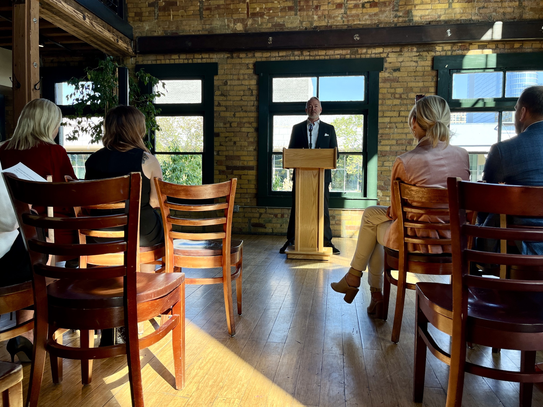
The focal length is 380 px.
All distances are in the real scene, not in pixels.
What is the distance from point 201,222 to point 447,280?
272 cm

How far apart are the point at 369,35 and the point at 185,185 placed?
16.4 ft

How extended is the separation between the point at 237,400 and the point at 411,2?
624 centimetres

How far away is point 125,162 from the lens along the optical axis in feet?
7.58

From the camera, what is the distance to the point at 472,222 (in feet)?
6.87

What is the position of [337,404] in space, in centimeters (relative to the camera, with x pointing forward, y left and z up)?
(164, -29, -87)

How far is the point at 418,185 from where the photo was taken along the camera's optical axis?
7.28 ft

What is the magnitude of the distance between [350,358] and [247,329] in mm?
707

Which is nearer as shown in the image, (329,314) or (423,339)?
(423,339)

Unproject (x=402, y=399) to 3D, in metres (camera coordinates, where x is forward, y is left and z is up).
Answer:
(1.68, -0.59, -0.87)

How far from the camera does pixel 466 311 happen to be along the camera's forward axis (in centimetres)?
129

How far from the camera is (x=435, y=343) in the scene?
147 cm

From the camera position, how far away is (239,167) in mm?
6454

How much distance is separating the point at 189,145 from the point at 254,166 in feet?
4.06

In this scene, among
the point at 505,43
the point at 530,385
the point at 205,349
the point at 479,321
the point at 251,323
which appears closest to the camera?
the point at 479,321

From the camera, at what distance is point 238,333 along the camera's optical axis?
2408mm

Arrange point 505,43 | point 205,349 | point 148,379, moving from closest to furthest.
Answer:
point 148,379, point 205,349, point 505,43

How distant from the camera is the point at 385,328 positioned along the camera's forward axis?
8.22ft

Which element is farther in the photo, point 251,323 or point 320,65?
point 320,65

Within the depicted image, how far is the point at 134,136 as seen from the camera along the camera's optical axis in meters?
2.38

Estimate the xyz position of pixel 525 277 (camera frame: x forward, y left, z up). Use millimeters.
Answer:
(1764, -1185, -348)

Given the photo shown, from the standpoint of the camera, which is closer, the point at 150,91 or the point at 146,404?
the point at 146,404

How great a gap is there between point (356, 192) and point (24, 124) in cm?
486
